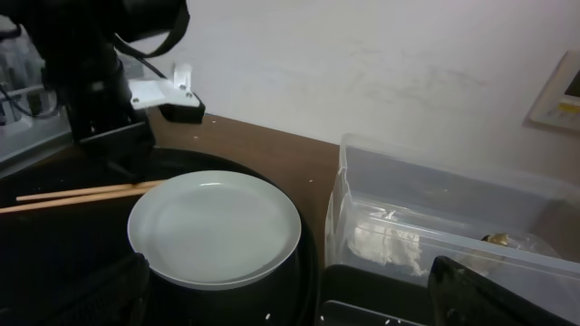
Point (30, 91) sits 35.9 cm from the camera.
Looking at point (294, 273) and point (478, 300), what sits nearer the lens is point (478, 300).
The distance between the lens and point (501, 213) is 42.3 cm.
The camera sees point (493, 262) at a depth of 24.7 cm.
